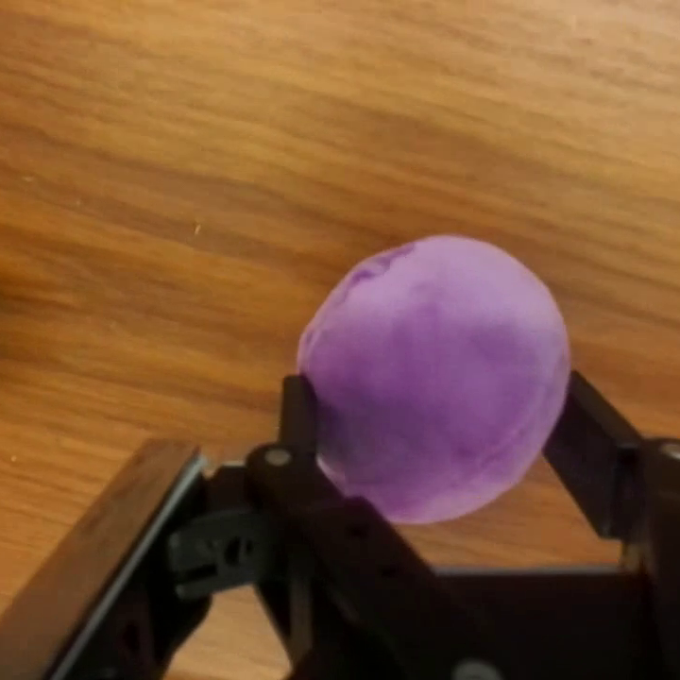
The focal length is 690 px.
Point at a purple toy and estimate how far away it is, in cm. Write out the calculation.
Pixel: (433, 350)
Edge pixels: (408, 243), (469, 512)
Apparent span = √((469 - 408)² + (512 - 243)²) = 276 px
Physical span ≈ 6.1 cm
Distance = focal length · physical span / apparent span = 690 · 6.1 / 276 = 15.2 cm
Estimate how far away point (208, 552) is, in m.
0.115
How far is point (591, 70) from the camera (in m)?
0.173
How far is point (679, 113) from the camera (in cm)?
17.4
